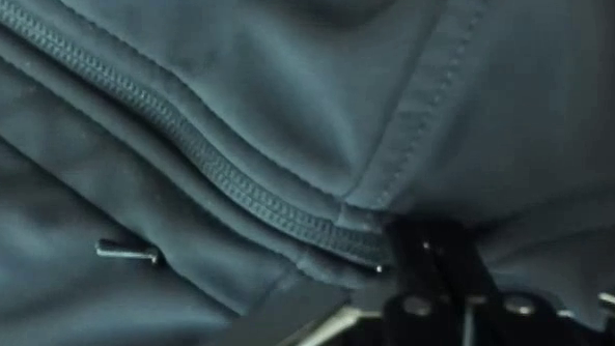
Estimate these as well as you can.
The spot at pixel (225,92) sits 17.2 cm from the camera.
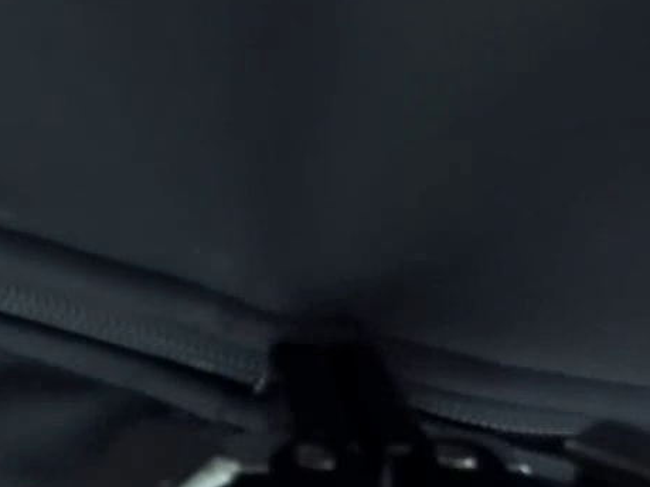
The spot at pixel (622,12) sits 16.1 cm from the camera.
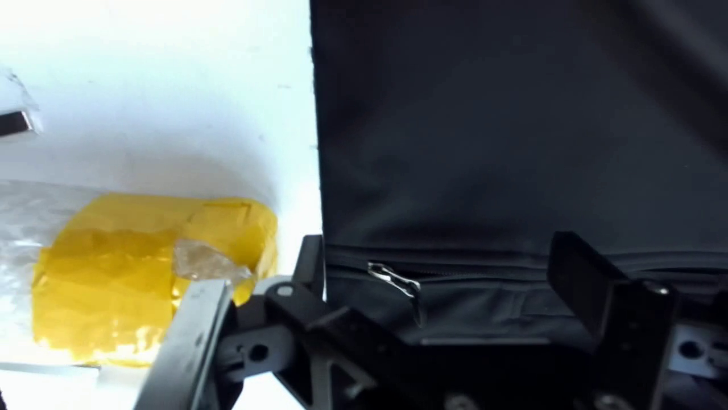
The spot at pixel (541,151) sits 19.8 cm from the camera.
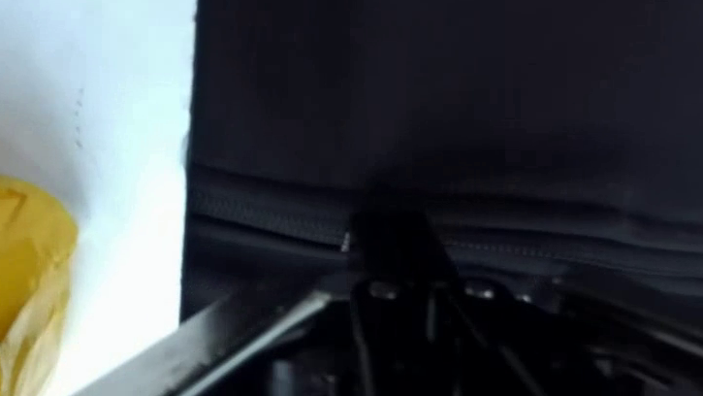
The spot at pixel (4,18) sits 15.9 cm from the camera.
